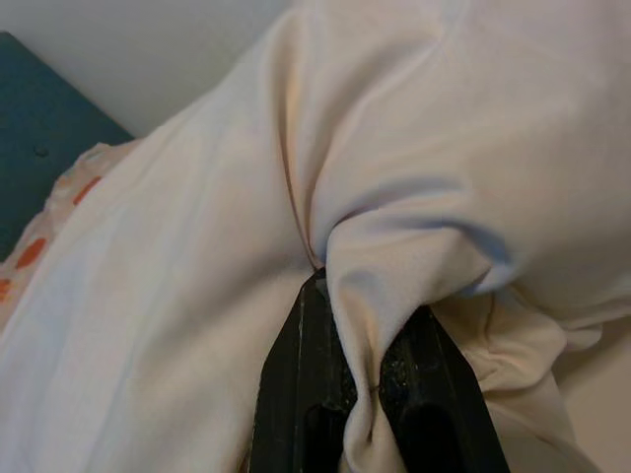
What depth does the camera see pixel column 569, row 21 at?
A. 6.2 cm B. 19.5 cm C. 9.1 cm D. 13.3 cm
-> C.
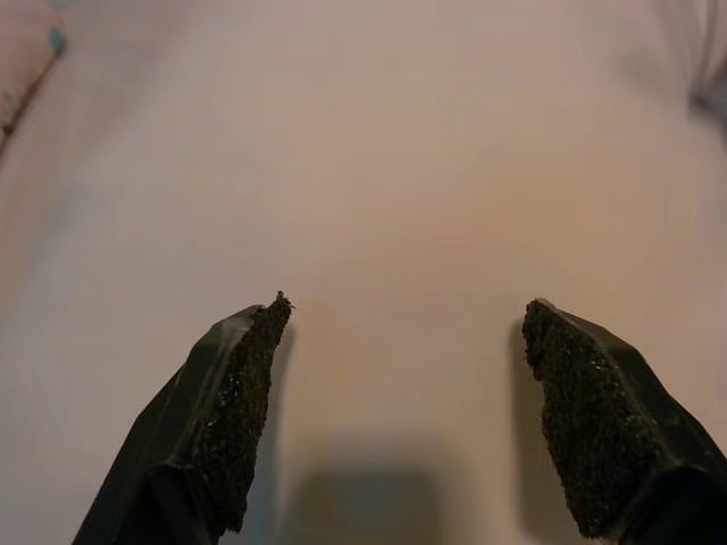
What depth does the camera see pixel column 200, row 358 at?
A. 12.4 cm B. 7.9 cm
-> B.
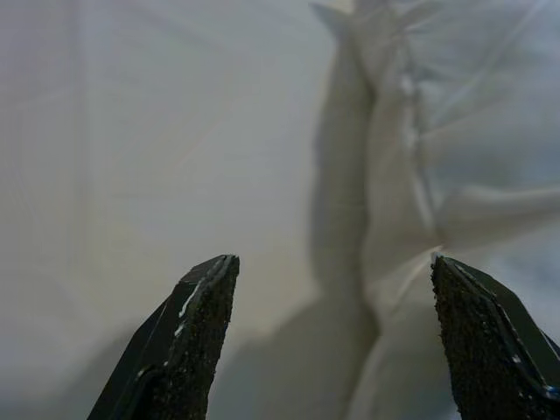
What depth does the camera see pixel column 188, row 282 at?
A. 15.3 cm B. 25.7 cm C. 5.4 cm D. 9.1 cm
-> D.
